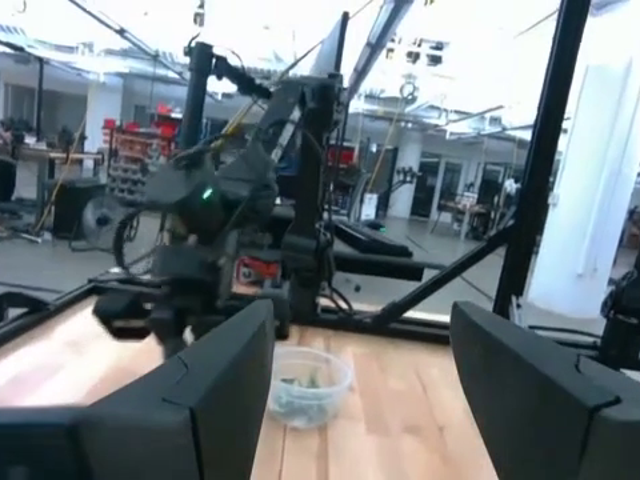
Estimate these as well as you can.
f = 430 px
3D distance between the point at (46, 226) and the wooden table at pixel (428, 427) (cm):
402
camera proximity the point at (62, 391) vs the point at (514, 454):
point at (514, 454)
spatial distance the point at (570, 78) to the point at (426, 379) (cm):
48
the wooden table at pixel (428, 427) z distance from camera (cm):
50
